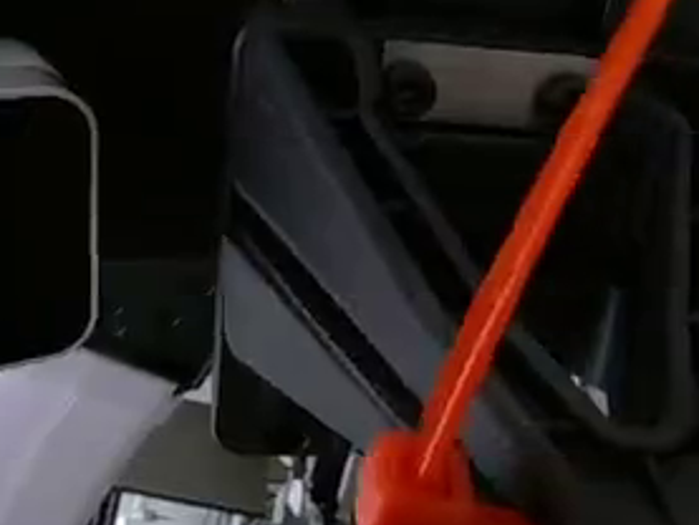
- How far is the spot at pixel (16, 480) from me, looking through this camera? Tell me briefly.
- The spot at pixel (16, 480) lies at roughly 12.3 inches from the camera.
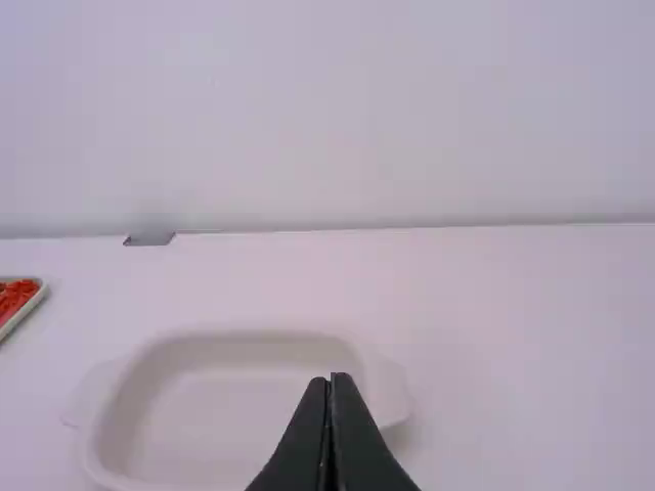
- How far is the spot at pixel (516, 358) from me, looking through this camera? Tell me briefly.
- The spot at pixel (516, 358) lies at roughly 14.4 inches from the camera.
